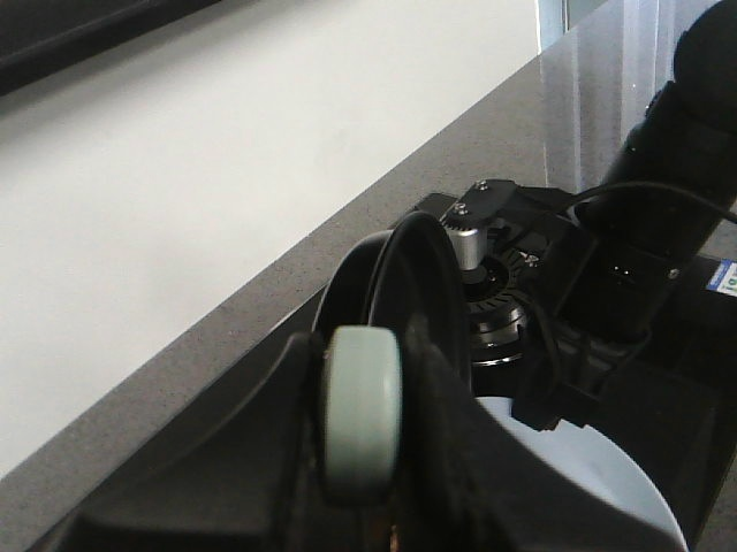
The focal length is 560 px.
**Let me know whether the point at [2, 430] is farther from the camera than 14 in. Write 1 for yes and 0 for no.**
1

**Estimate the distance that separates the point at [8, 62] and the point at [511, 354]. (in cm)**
I'd say 44.4 cm.

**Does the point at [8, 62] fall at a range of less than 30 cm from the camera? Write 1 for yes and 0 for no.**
0

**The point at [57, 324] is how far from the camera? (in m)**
Depth: 0.529 m.

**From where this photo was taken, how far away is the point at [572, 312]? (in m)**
The depth is 0.295 m.

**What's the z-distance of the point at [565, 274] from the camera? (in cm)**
It's about 29.7 cm away.

